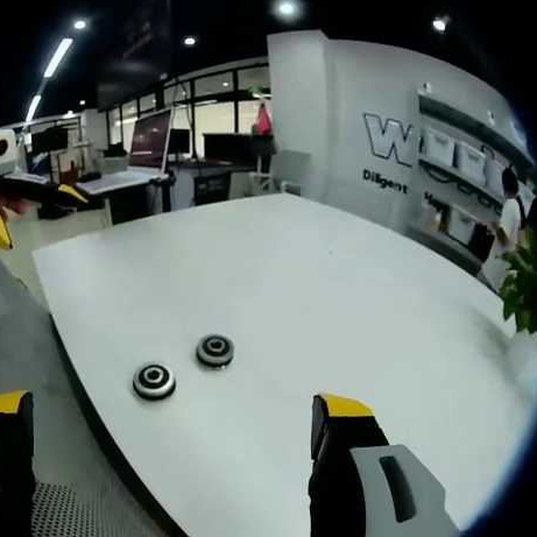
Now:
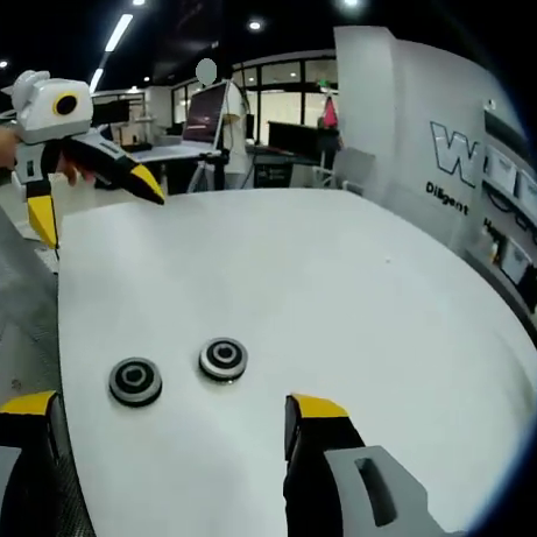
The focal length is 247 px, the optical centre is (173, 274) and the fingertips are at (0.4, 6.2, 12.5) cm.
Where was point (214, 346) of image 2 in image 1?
[207, 341]
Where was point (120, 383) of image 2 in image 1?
[144, 383]
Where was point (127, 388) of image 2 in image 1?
[150, 385]
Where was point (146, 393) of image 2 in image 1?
[166, 387]
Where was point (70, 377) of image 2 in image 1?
[94, 385]
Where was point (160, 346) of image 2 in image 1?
[161, 347]
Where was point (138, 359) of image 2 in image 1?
[152, 362]
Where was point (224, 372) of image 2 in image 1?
[218, 359]
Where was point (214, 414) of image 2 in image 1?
[220, 395]
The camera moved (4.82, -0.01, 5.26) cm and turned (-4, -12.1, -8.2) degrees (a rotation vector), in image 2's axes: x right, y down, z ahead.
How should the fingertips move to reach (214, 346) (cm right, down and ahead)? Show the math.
Same point in image 1: (207, 341)
Lens distortion: small
Without the rotation = (207, 341) rotated by (4, 12.1, 8.2) degrees = (252, 334)
Shift in x = 252 − 214 = 38 px
Pixels from centre = 252 − 173 = 79 px
Depth = (focal length × move right − pixels from centre × move ahead) / shift = (247 × 4.82 − 79 × 5.26) / 38 = (1190.54 − 415.54) / 38 = 775 / 38 = 20.4 cm
Right of the camera ≈ 3.6 cm
Down from the camera ≈ 6.2 cm
Offset = (right, down, depth) − fingertips = (3.6, 6.2, 20.4) − (0.4, 6.2, 12.5) = (3.2, 0.0, 7.9) cm
Between the fingers? no
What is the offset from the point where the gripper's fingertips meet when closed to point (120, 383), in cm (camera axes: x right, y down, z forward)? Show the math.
Same point in image 1: (144, 383)
Lens distortion: large, but it has little effect on this depth
Without the rotation = (144, 383) rotated by (4, 12.1, 8.2) degrees = (183, 361)
Shift in x = 183 − 120 = 63 px
Pixels from centre = 183 − 173 = 10 px
Depth = (focal length × move right − pixels from centre × move ahead) / shift = (247 × 4.82 − 10 × 5.26) / 63 = (1190.54 − 52.6) / 63 = 1137.94 / 63 = 18.1 cm
Right of the camera ≈ -4.2 cm
Down from the camera ≈ 8.8 cm
Offset = (right, down, depth) − fingertips = (-4.2, 8.8, 18.1) − (0.4, 6.2, 12.5) = (-4.6, 2.6, 5.6) cm
Between the fingers? no
